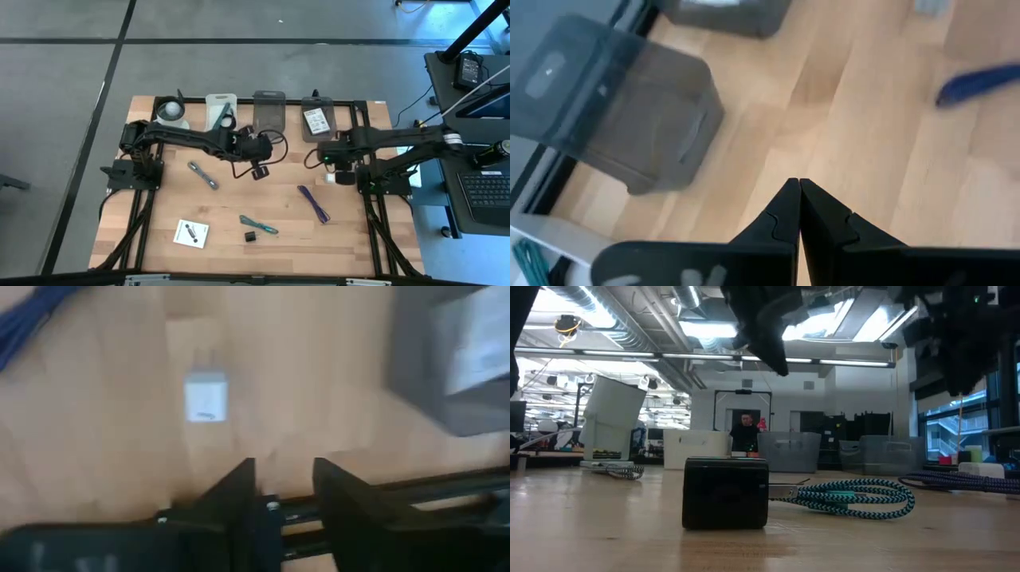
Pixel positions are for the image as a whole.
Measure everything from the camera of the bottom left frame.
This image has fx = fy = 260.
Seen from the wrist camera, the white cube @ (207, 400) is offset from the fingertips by 0.05 m left.
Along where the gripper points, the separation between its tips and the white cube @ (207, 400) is 0.11 m.
